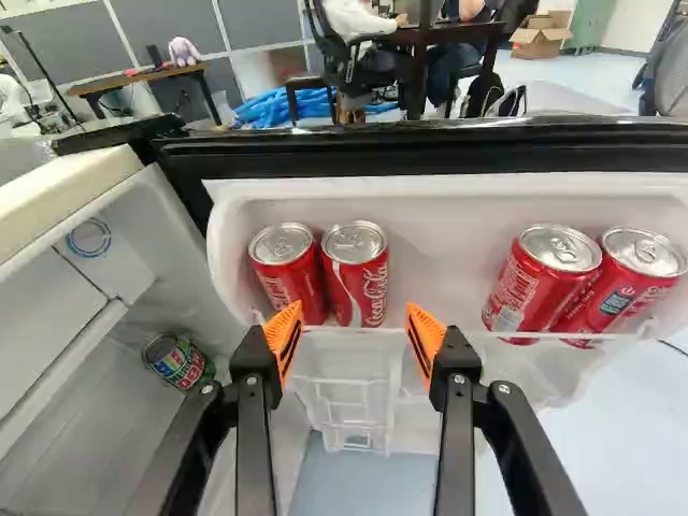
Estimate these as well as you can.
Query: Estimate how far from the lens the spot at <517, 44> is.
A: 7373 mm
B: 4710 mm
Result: B
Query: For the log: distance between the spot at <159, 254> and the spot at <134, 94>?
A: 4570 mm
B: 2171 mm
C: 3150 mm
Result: C
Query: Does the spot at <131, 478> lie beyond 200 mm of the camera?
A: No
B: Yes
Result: B
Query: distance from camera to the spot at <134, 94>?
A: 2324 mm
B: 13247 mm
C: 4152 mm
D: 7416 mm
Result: A
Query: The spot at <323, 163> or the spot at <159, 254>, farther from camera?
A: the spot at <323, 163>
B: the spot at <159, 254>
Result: B
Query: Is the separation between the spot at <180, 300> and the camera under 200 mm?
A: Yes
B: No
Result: B
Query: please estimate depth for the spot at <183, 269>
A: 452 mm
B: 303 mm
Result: B
